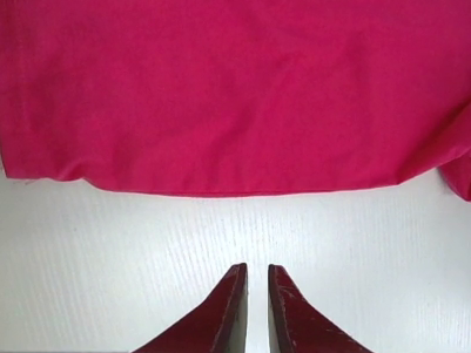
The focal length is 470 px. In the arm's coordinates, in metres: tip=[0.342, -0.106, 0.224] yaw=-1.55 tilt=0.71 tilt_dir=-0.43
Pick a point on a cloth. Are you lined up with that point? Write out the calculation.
Cloth: pixel (183, 63)
Going straight down, the gripper lands at: (139, 184)
Gap right in the image: about 0.033 m
Gap up in the image: about 0.081 m
Image right, in the arm's axes = (cos(yaw), sin(yaw)) = (cos(-1.55), sin(-1.55)) = (0.021, -1.000)
Image up, in the arm's axes = (-sin(yaw), cos(yaw)) = (1.000, 0.021)
Move = gap right * image right + gap up * image up = 0.033 * (0.021, -1.000) + 0.081 * (1.000, 0.021) = (0.082, -0.031) m
Goal = tip + move = (0.342, -0.106) + (0.082, -0.031) = (0.424, -0.137) m
Distance to move = sqrt(0.082^2 + (-0.031)^2) = 0.088 m
Lined up (within 0.02 m)? 0.088 >= 0.02, so no
